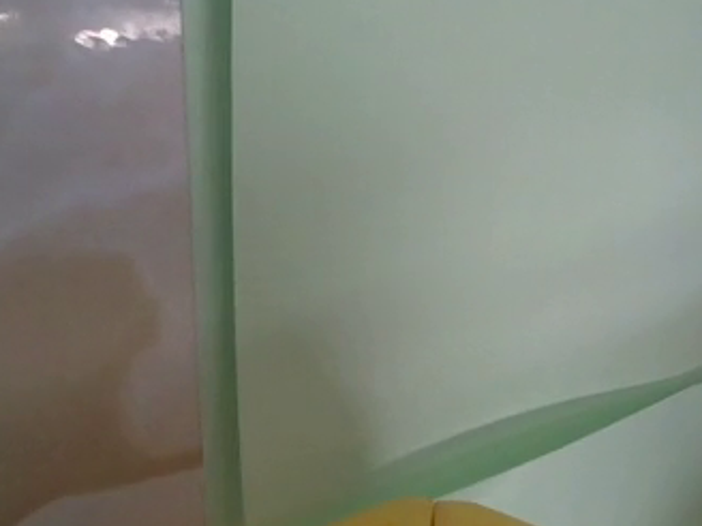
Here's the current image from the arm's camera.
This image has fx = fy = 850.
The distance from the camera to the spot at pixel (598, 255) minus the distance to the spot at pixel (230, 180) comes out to three centimetres.
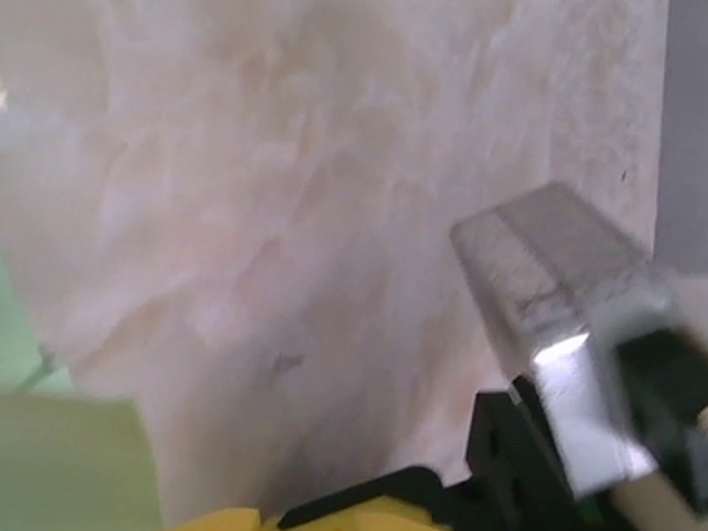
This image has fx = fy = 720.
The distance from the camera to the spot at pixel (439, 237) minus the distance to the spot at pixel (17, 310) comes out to thirteen centimetres.
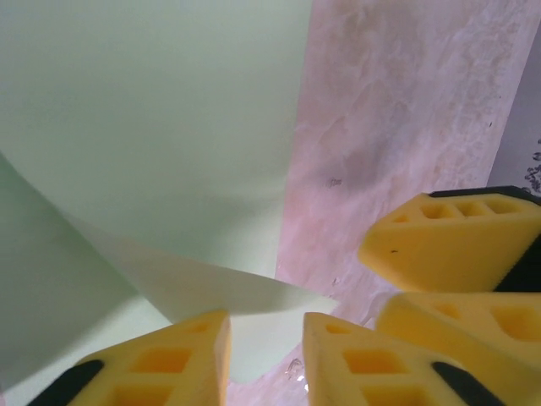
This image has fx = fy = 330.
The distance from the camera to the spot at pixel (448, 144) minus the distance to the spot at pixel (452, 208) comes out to eighteen centimetres.
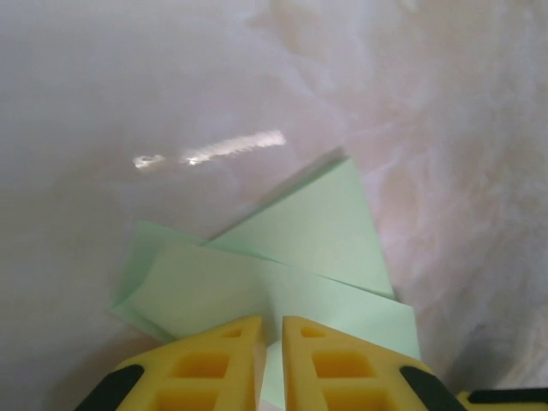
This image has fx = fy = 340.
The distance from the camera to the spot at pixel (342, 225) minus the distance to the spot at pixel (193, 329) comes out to two centimetres.
